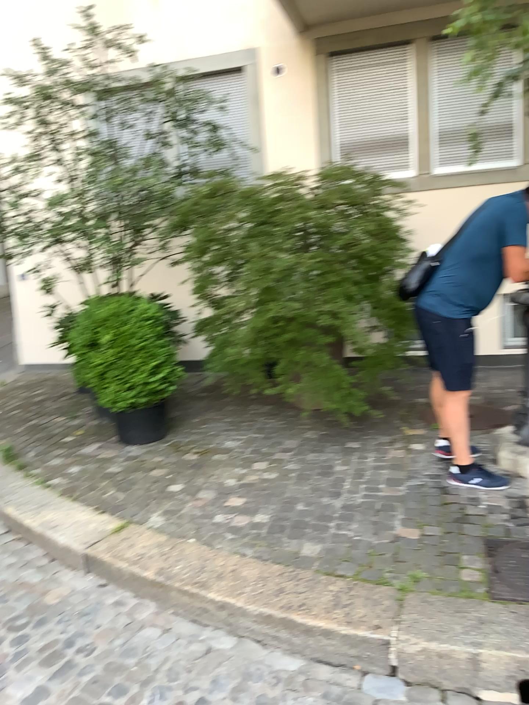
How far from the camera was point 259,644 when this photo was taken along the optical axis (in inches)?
90.2

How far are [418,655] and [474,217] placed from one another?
2.00m

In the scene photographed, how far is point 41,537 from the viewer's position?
123 inches

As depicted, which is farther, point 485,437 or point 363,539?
point 485,437

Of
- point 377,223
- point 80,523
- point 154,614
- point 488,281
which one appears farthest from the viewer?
point 377,223

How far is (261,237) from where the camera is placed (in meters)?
4.02

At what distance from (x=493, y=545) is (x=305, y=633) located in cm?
94

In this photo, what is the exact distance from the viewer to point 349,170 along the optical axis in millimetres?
4277

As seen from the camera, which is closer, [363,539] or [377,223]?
[363,539]

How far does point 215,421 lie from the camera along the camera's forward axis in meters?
4.64

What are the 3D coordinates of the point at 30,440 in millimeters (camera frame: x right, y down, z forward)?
(-1831, 702, 4582)

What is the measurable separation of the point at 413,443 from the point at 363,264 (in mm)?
1269

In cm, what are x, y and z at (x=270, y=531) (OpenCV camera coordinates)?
(2, 88, 287)

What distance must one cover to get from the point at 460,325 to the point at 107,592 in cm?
212

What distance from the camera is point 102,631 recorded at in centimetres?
241

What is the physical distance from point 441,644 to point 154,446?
8.35 ft

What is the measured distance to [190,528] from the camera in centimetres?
296

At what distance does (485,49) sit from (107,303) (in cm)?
285

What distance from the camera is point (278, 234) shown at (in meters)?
3.96

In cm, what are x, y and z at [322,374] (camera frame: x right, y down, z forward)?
(40, 17, 412)

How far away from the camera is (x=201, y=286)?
447 cm

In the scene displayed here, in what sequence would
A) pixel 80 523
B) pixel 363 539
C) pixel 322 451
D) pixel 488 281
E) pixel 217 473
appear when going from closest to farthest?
pixel 363 539 → pixel 488 281 → pixel 80 523 → pixel 217 473 → pixel 322 451

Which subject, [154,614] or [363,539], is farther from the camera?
[363,539]
